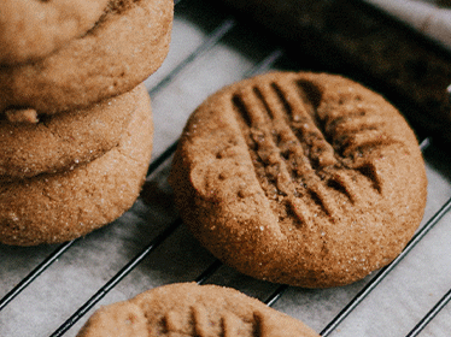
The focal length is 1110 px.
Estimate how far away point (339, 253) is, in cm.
27.0
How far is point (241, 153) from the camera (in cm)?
28.0
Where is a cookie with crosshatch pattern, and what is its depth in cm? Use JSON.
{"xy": [300, 178], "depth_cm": 27.7}
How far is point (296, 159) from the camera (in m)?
0.279
